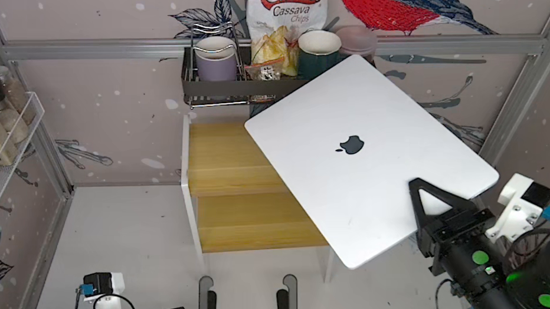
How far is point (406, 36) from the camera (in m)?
0.974
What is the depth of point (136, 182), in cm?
126.5
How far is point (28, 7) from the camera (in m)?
0.907
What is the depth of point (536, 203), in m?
0.466
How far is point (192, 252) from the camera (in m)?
0.881
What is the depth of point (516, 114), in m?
1.079
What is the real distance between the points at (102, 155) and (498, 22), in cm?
102.6
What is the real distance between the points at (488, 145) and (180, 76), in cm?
86.0
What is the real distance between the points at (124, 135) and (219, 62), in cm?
44.1
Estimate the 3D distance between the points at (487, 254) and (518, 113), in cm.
81.0
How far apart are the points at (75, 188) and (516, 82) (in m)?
1.202
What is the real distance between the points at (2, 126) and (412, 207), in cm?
74.6
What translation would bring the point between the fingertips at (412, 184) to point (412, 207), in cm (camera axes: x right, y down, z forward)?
-0.7, 2.8, -1.9
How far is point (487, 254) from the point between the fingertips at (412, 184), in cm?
12.5
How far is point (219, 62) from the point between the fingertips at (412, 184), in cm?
46.6
